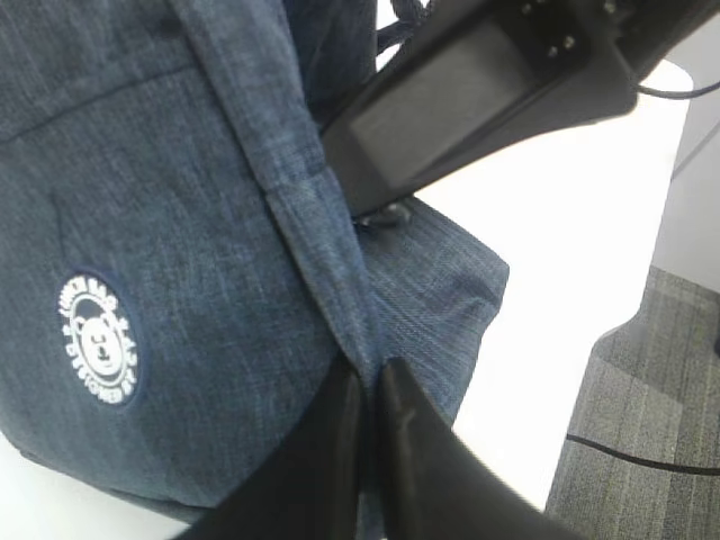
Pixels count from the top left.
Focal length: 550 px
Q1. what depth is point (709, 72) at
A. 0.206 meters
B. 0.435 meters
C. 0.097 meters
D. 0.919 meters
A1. D. 0.919 meters

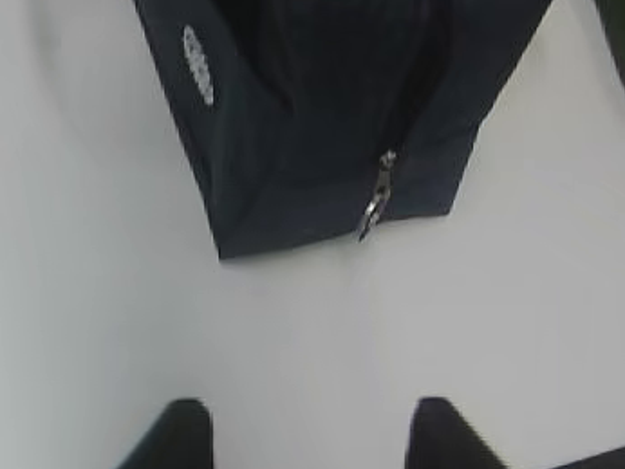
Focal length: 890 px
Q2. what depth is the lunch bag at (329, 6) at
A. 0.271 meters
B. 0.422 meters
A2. A. 0.271 meters

